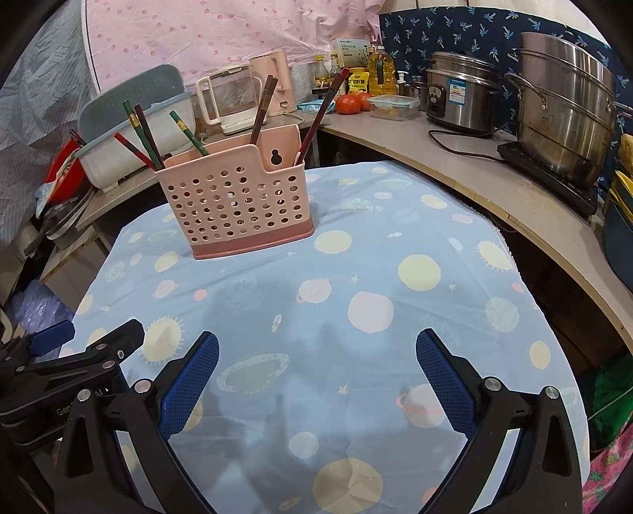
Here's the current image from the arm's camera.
Q1. what's the gap in depth from the spot at pixel [387, 459] to the rice cooker @ [463, 95]
(A) 33.6 centimetres (B) 16.3 centimetres
A1. (A) 33.6 centimetres

Q2. what's the gap in depth from the spot at pixel [433, 238] to the counter @ [454, 158]
(A) 12.6 centimetres (B) 18.6 centimetres (C) 8.5 centimetres
A2. (A) 12.6 centimetres

Q3. what's the gap in depth from the spot at pixel [503, 258] to the spot at pixel [357, 108]
(A) 20.6 centimetres (B) 45.3 centimetres
A3. (B) 45.3 centimetres

Q4. what's the gap in depth from the spot at pixel [251, 422] to the spot at pixel [386, 173]
(A) 48.8 centimetres (B) 137.2 centimetres (C) 29.1 centimetres (D) 81.9 centimetres
A4. (C) 29.1 centimetres

